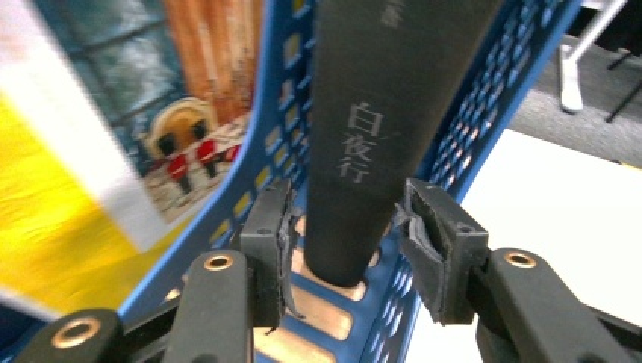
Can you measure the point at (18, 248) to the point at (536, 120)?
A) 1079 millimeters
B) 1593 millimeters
B
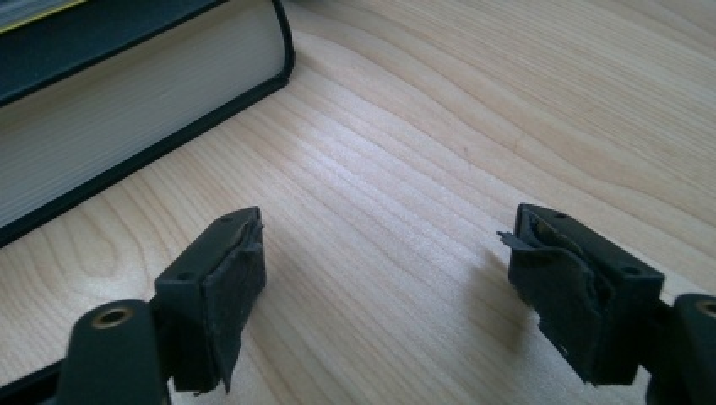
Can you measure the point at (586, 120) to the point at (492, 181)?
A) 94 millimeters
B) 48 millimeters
B
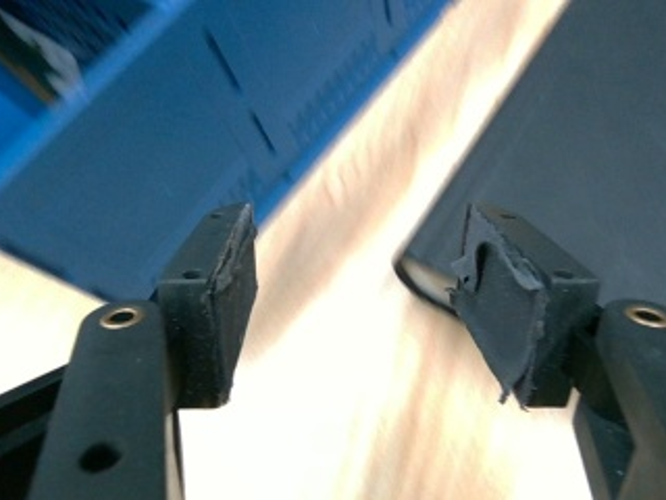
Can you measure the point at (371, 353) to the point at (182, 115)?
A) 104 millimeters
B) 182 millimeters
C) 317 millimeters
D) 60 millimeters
A
